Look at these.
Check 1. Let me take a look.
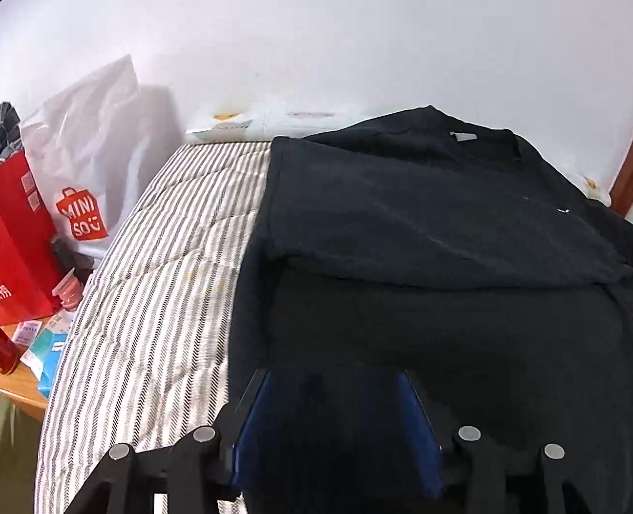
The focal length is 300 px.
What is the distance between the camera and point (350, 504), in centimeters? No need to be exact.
Approximately 10 cm.
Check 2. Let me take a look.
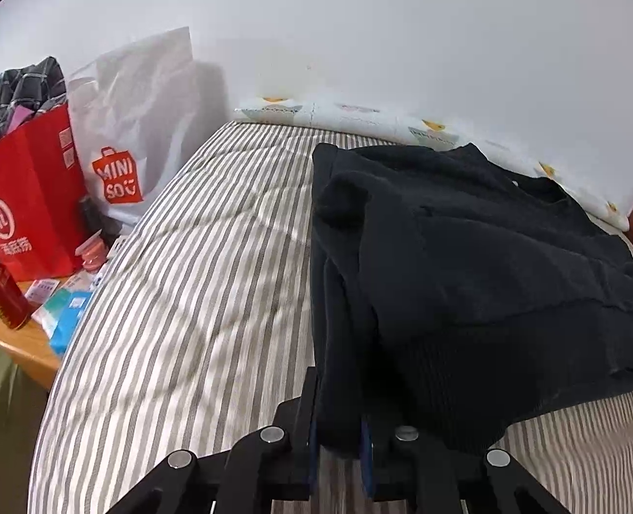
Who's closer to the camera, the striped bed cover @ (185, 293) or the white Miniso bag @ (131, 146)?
The nearer one is the striped bed cover.
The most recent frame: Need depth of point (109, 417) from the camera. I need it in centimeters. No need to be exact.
Close to 11 cm.
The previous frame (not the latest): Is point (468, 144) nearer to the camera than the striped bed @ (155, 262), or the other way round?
The striped bed @ (155, 262).
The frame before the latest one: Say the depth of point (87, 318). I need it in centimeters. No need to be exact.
Estimated at 18 cm.
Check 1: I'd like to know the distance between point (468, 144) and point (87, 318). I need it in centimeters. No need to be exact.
I'd say 53 cm.
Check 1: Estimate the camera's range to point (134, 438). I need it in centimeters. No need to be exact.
Its depth is about 12 cm.
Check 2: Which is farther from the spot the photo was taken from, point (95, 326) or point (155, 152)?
Probably point (155, 152).
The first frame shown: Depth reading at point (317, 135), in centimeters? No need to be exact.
38 cm or so.
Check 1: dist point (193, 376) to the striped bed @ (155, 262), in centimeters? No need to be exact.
Estimated: 11 cm.
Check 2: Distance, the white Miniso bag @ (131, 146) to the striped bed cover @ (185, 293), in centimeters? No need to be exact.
I'd say 31 cm.
